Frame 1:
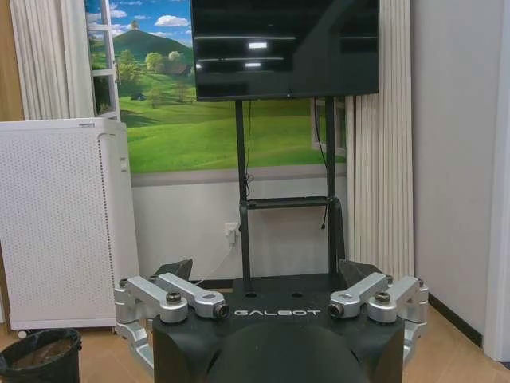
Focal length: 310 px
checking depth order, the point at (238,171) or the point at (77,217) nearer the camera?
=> The point at (77,217)
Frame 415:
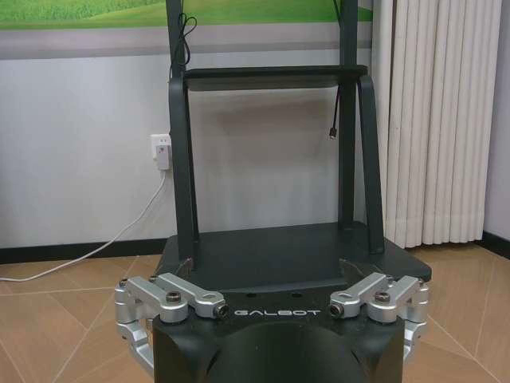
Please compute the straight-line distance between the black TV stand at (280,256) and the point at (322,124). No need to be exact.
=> ~0.5 meters
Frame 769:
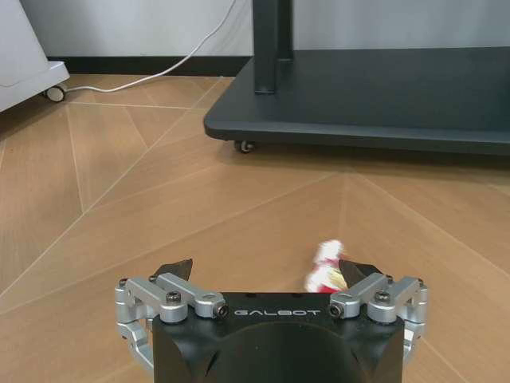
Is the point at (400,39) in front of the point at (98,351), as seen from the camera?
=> No
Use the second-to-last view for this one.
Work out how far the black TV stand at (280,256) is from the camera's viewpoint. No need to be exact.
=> ~0.9 meters
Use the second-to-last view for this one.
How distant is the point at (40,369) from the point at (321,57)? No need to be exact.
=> ~1.2 meters
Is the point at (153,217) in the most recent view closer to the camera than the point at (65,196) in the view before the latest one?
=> Yes
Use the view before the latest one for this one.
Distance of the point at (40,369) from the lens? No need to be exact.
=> ~0.6 meters
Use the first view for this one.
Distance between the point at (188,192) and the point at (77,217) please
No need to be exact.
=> ~0.7 meters
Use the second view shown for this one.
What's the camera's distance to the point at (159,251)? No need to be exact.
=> ~1.2 meters
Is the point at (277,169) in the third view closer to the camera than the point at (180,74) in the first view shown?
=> Yes
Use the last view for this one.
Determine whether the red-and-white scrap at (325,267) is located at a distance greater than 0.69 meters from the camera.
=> No
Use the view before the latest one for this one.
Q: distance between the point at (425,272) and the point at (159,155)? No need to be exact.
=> ~0.9 meters
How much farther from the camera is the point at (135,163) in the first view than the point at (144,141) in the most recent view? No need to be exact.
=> 1.3 meters
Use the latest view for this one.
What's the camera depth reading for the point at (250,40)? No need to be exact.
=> ~0.9 meters
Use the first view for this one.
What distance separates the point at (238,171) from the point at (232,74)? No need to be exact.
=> ~0.6 meters
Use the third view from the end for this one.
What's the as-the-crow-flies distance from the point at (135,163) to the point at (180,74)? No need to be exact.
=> ~0.6 meters
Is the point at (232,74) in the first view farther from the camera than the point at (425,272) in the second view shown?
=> Yes
